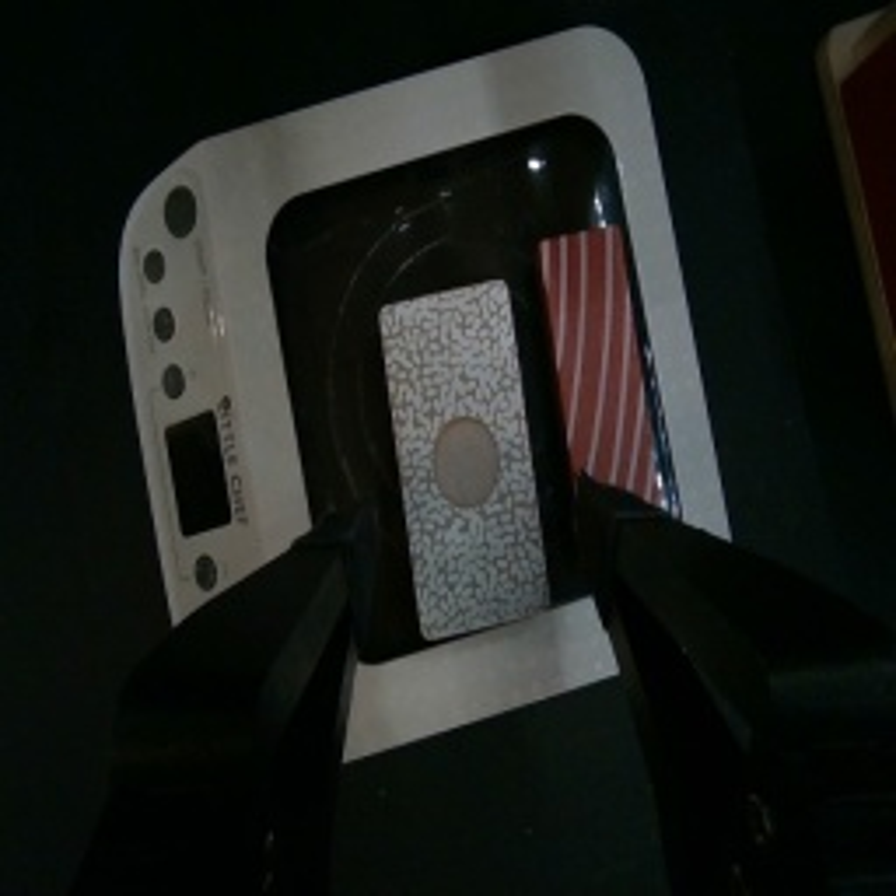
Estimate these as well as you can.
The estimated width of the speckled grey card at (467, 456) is 1.5 inches.
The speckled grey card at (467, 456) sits 6.5 inches from the camera.
